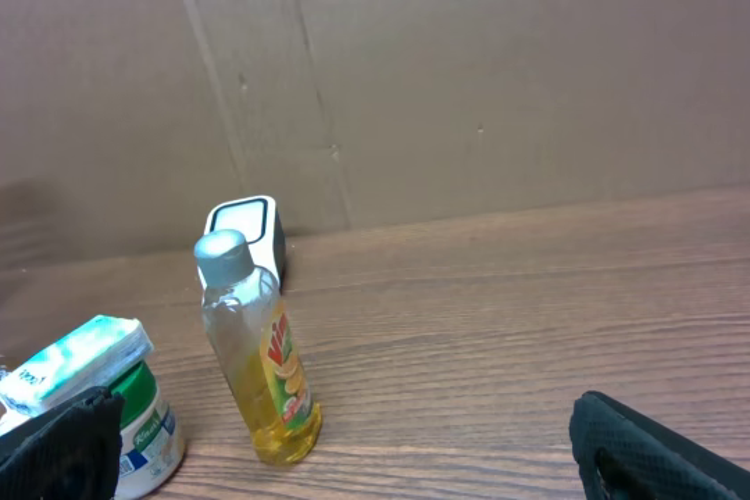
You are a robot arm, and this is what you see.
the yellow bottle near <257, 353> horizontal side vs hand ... left
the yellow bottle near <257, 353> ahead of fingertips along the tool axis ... 15.3 centimeters
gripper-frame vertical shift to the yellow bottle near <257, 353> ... 10.3 centimeters down
